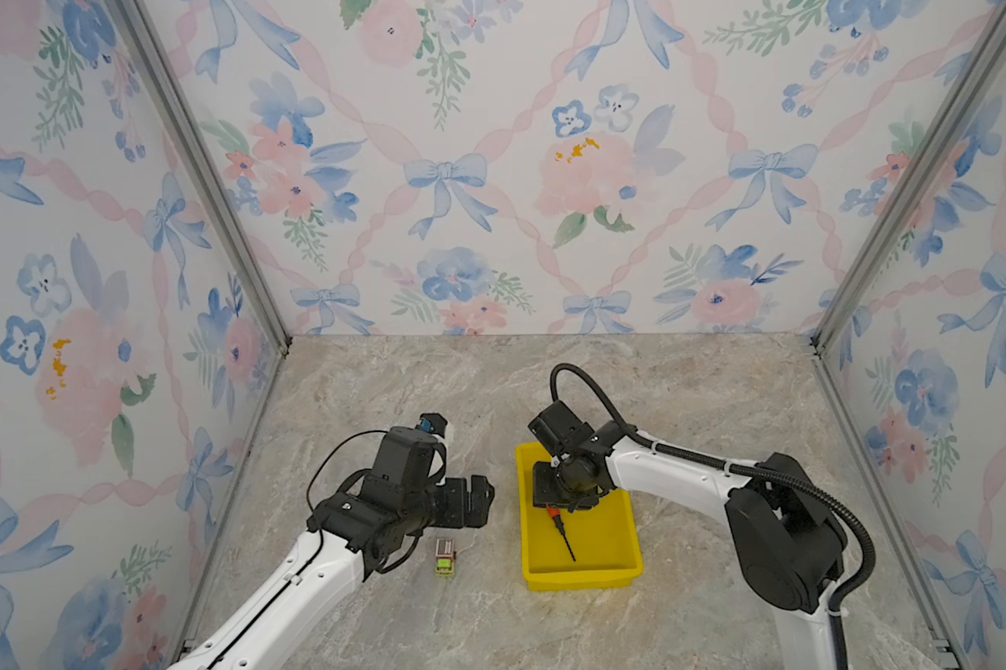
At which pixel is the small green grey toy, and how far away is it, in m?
(446, 552), 0.889 m
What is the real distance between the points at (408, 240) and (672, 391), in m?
0.595
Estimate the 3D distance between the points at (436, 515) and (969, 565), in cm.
80.7
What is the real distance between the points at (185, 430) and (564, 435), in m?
0.621
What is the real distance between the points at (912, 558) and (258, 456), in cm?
116.9
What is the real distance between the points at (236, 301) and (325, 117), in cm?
40.5
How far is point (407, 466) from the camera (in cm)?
62.1
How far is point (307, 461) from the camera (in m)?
1.034
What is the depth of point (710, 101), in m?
0.883
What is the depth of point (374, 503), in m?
0.621
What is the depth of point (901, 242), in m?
1.014
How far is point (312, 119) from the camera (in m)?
0.902
